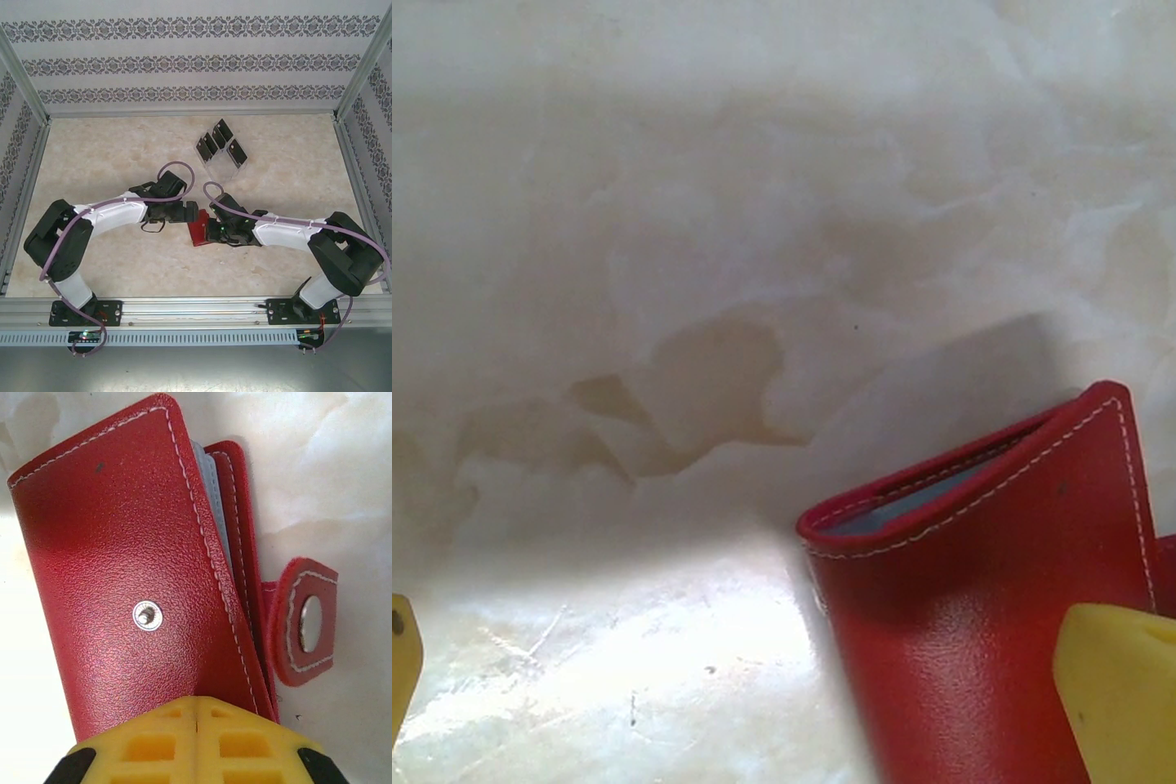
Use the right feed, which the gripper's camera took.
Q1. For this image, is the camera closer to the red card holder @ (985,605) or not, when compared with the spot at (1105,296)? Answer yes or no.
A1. yes

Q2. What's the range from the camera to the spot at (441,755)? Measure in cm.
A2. Roughly 10.9 centimeters.

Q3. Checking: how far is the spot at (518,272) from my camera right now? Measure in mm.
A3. The camera is 105 millimeters from the spot at (518,272).

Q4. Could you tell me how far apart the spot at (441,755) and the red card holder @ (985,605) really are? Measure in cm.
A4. roughly 10.1 centimeters

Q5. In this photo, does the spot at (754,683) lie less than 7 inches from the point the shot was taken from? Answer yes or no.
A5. yes

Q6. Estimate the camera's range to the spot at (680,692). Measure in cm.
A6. Estimated at 12.3 centimeters.

